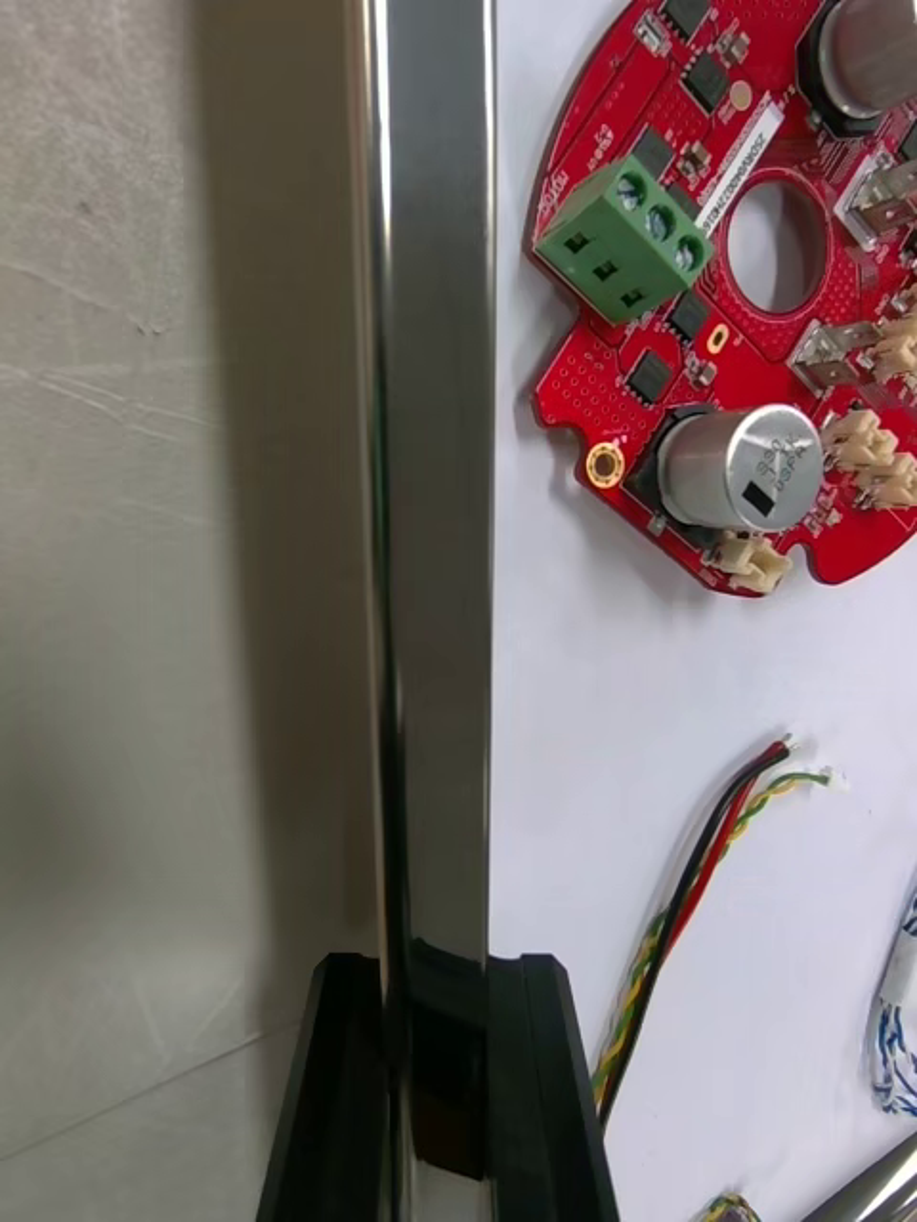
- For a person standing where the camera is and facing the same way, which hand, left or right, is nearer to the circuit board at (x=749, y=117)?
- Right.
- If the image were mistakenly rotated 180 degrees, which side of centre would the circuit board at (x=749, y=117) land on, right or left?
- Left.
